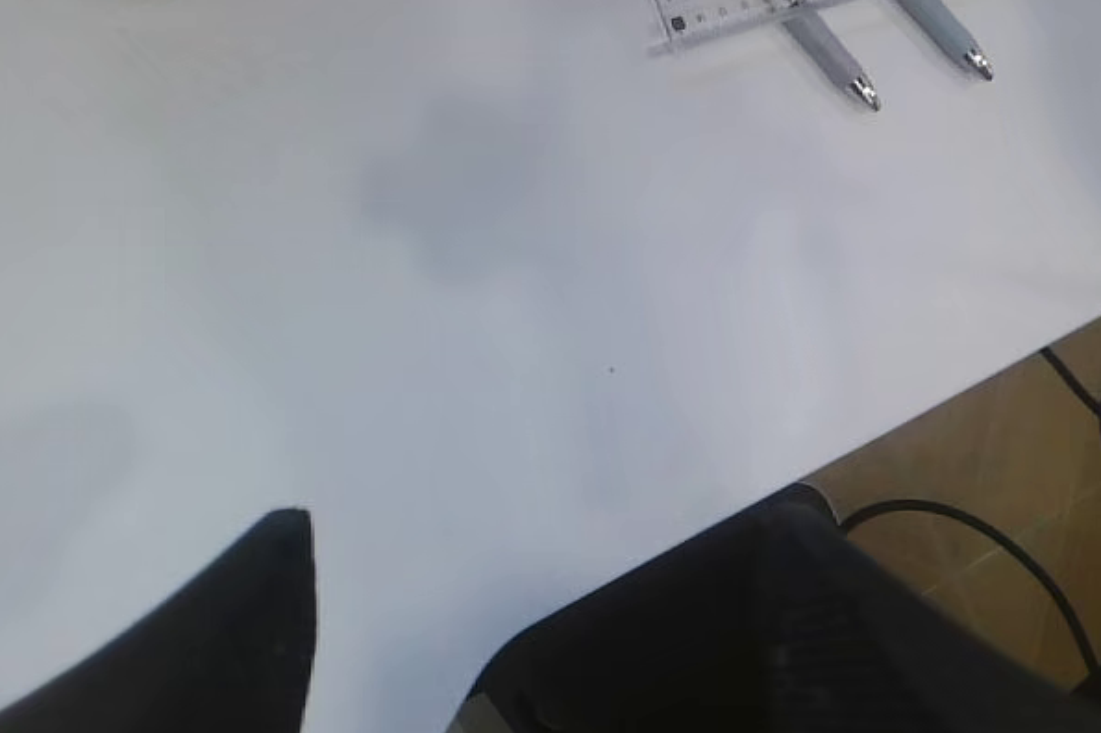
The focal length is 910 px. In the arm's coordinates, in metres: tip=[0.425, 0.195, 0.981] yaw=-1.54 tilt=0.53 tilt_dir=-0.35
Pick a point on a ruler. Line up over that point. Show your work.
Ruler: pixel (709, 2)
Going straight down, the gripper lands at: (402, 491)
Error right in the picture ≈ 0.117 m
Error up in the picture ≈ 0.192 m
Picture right, in the arm's axes = (cos(yaw), sin(yaw)) = (cos(-1.54), sin(-1.54)) = (0.031, -1.000)
Picture up, in the arm's axes = (-sin(yaw), cos(yaw)) = (1.000, 0.031)
Move = error right * picture right + error up * picture up = 0.117 * (0.031, -1.000) + 0.192 * (1.000, 0.031) = (0.196, -0.111) m
Goal = tip + move = (0.425, 0.195) + (0.196, -0.111) = (0.621, 0.084) m
Distance to move = sqrt(0.196^2 + (-0.111)^2) = 0.225 m
Lined up to begin with (within 0.02 m)? 0.225 >= 0.02, so no
